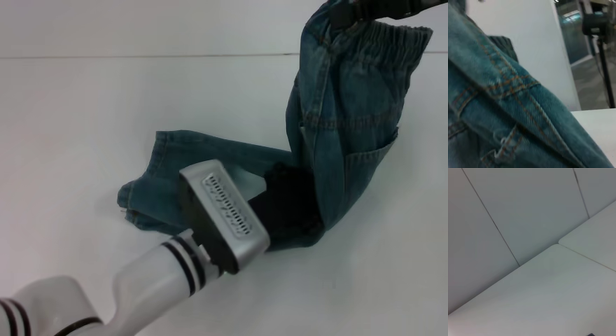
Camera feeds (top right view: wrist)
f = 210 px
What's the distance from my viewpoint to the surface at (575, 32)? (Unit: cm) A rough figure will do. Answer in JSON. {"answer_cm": 502}
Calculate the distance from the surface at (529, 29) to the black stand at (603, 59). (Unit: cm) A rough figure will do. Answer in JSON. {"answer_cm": 90}
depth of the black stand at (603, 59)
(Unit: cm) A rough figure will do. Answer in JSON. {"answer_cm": 145}
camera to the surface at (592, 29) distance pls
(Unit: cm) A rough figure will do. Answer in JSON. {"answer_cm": 128}
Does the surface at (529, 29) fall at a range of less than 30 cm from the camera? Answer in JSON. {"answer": false}
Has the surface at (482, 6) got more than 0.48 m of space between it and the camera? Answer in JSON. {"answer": true}
